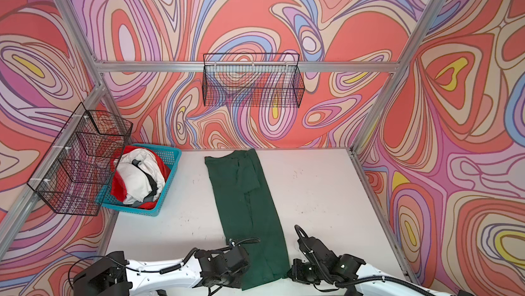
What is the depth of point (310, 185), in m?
1.104
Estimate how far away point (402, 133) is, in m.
0.916
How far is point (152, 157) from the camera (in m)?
1.004
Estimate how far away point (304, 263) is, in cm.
74.7
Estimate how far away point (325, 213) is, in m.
1.001
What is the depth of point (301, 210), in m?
1.002
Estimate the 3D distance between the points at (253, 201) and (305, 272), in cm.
38.0
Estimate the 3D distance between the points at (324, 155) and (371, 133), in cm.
24.4
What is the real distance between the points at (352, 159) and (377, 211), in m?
0.314
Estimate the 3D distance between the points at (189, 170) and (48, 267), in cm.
64.9
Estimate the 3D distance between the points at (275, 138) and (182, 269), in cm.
88.4
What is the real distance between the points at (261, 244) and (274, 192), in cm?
26.8
